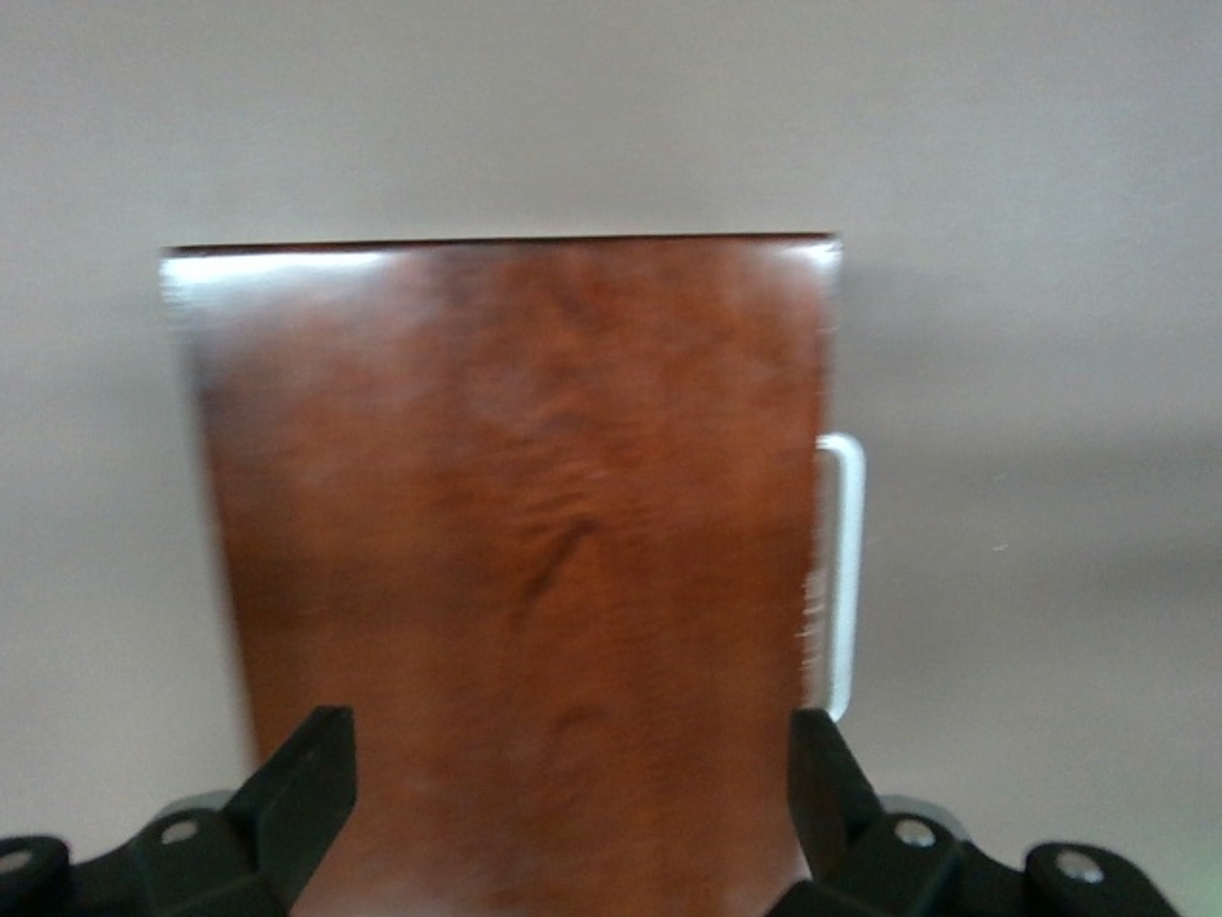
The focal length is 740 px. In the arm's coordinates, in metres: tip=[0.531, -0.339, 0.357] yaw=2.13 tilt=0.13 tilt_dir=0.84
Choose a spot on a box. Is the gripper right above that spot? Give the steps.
Box: at (518, 553)
Where the gripper would land: (579, 538)
Gap right in the picture ≈ -0.026 m
Gap up in the picture ≈ -0.006 m
Picture right, in the arm's axes = (cos(yaw), sin(yaw)) = (cos(2.13), sin(2.13)) = (-0.531, 0.848)
Picture up, in the arm's axes = (-sin(yaw), cos(yaw)) = (-0.848, -0.531)
Move = gap right × picture right + gap up × picture up = -0.026 × (-0.531, 0.848) + (-0.006) × (-0.848, -0.531) = (0.019, -0.019) m
Target = tip + move = (0.531, -0.339) + (0.019, -0.019) = (0.550, -0.358) m
Length of the move = √(0.019² + (-0.019)²) = 0.027 m
Lined up (within 0.02 m)? 0.027 ≥ 0.02, so no
